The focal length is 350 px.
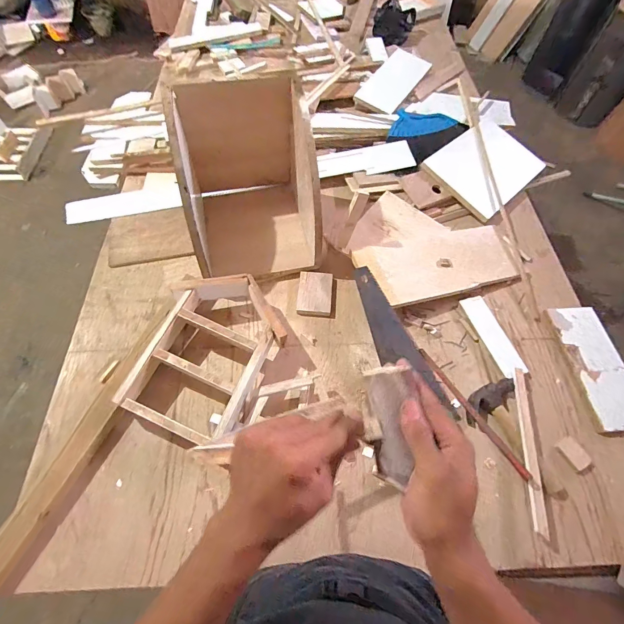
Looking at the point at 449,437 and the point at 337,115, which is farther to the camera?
the point at 337,115

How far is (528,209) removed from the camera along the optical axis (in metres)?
1.027

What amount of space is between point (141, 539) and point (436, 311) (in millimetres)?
752

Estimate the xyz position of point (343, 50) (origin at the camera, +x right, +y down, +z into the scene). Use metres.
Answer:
(0.126, -1.031, 1.379)

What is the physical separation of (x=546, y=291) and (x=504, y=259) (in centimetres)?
13.2

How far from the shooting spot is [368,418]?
1.146 ft

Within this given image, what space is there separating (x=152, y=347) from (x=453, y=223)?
85.1 cm

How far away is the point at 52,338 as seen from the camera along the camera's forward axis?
171.5cm

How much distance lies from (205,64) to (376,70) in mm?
663

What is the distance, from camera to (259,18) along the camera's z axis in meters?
1.516

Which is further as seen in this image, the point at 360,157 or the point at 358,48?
the point at 358,48

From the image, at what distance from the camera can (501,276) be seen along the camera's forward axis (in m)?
0.865

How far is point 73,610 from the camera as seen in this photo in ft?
3.726

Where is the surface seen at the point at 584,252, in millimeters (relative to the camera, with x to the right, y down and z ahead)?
(1516, -331, 1943)

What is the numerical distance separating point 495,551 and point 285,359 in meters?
0.523

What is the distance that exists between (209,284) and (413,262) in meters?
0.488

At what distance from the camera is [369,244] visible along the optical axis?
0.878 meters

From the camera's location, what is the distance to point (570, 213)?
2041 millimetres

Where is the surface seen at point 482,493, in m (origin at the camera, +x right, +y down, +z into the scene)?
(0.324, 0.346, 0.667)

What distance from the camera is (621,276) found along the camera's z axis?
72.89 inches

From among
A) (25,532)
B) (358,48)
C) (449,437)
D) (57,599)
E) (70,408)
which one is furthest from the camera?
(358,48)

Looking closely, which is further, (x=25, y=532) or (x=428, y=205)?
(x=428, y=205)

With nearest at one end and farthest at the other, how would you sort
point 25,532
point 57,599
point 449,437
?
point 449,437 < point 25,532 < point 57,599
